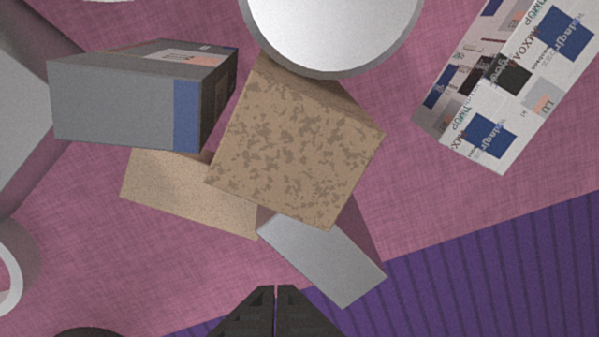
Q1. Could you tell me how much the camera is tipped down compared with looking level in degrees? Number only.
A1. 68

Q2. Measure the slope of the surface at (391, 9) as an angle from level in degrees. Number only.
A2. 0

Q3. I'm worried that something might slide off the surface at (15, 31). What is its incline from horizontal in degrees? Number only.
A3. 90

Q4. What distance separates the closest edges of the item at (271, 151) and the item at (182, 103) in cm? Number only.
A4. 0.5

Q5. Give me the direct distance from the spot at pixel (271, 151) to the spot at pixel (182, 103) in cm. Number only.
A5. 3.5

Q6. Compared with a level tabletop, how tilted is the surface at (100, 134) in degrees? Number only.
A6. 0

